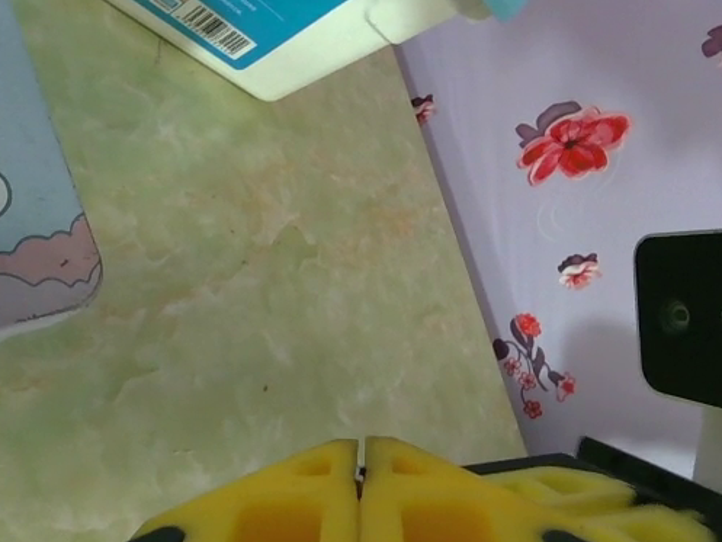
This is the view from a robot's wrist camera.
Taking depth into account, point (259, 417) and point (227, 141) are seven inches apart.
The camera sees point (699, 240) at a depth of five inches.
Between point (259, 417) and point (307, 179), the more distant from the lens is point (307, 179).
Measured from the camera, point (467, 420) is twenty inches away.
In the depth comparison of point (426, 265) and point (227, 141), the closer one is point (227, 141).
